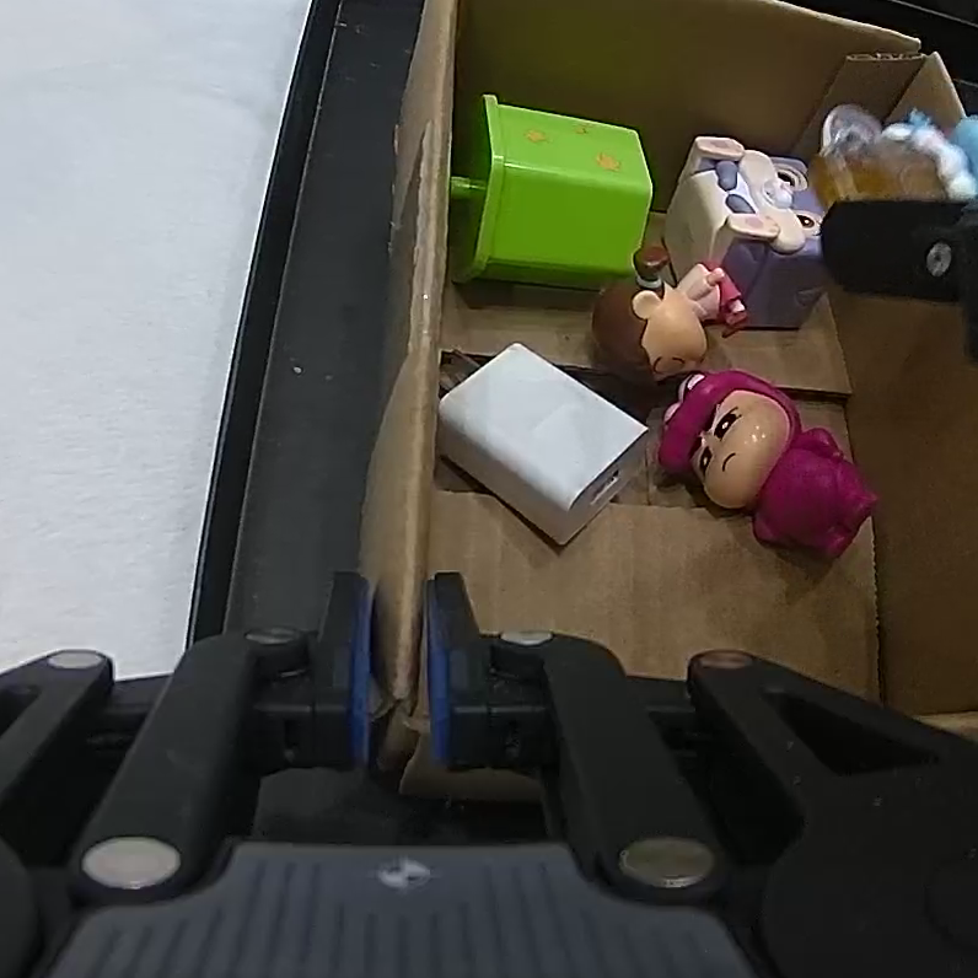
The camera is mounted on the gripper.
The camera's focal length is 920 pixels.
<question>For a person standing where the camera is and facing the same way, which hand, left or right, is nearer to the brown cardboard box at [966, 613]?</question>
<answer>right</answer>
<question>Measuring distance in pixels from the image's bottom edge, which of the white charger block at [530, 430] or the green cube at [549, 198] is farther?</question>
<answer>the green cube</answer>
